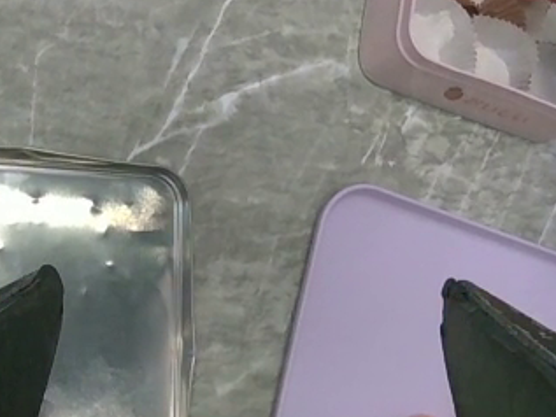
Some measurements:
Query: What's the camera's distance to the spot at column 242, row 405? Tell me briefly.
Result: Along the camera's viewing axis, the spot at column 242, row 405 is 40.2 centimeters out.
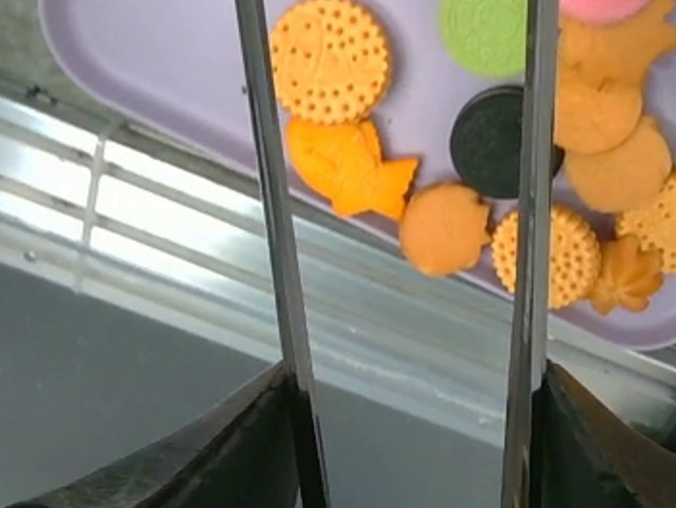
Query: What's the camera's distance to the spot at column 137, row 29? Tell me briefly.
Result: Along the camera's viewing axis, the spot at column 137, row 29 is 31.9 centimeters out.
